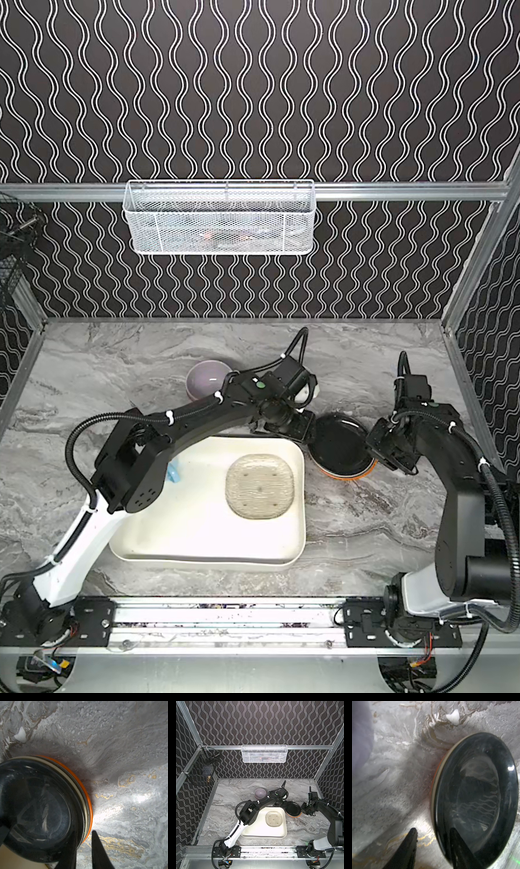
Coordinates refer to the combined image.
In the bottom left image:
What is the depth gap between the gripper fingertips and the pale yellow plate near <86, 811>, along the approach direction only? Approx. 0.025 metres.
